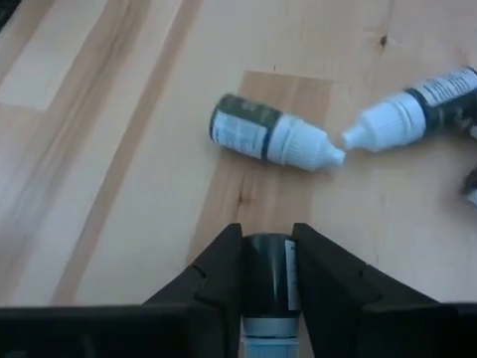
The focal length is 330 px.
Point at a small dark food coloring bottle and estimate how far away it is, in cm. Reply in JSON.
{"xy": [435, 105], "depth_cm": 10.5}
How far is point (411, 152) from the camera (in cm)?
11.9
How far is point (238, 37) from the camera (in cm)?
15.0
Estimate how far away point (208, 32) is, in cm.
15.3
